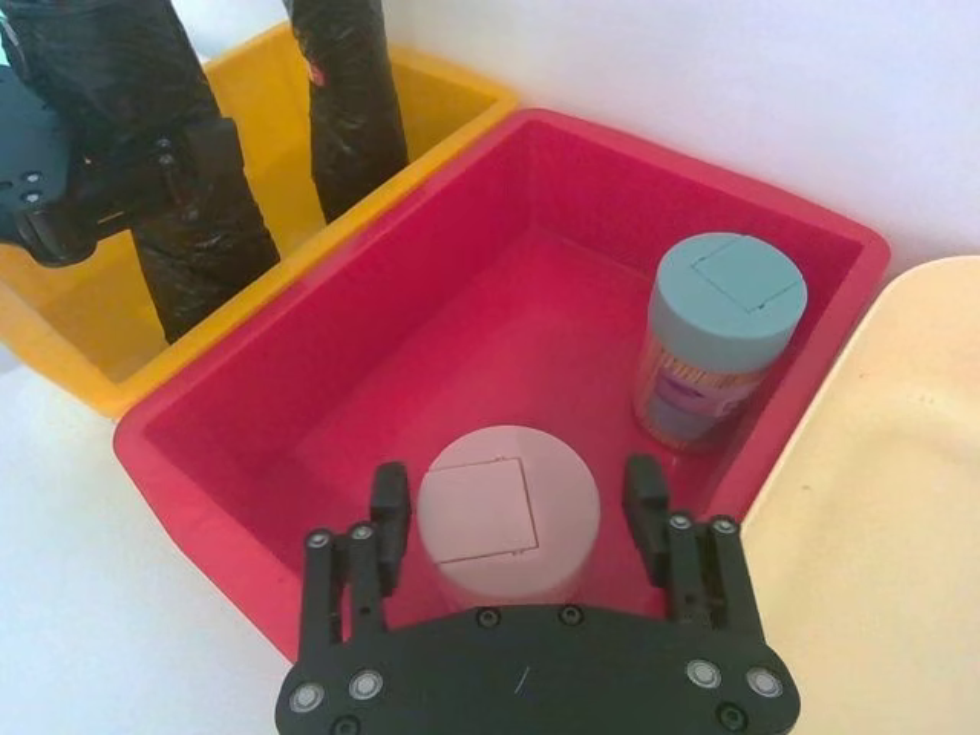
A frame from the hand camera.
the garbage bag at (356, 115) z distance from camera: 28.8 cm
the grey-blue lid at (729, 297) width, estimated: 4.7 cm
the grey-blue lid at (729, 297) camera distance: 19.6 cm
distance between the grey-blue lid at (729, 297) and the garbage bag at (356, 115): 19.7 cm
